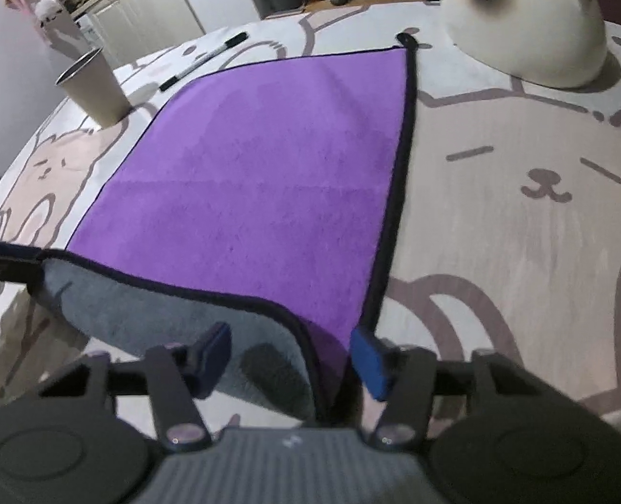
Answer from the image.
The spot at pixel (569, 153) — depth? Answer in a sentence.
The distance from the camera to the spot at pixel (569, 153) is 19.3 centimeters.
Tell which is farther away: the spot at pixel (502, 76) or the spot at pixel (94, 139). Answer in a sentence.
Of the spot at pixel (502, 76) and the spot at pixel (94, 139), the more distant from the viewpoint is the spot at pixel (94, 139).
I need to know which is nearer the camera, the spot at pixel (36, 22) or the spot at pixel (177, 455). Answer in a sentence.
Weighing the spot at pixel (36, 22) against the spot at pixel (177, 455) for camera distance, the nearer is the spot at pixel (177, 455).
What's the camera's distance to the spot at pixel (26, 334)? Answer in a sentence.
The distance from the camera to the spot at pixel (26, 334) is 25.3 centimeters.
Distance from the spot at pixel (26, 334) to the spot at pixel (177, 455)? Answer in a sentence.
The 3D distance between the spot at pixel (177, 455) and the spot at pixel (26, 334) comes to 32.5 centimeters.
